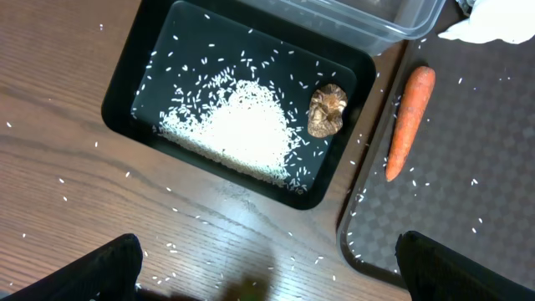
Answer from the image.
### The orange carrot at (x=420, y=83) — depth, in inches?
11.9 in

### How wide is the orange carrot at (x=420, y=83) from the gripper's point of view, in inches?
1.0 in

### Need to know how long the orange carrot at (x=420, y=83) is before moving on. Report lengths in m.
0.135 m

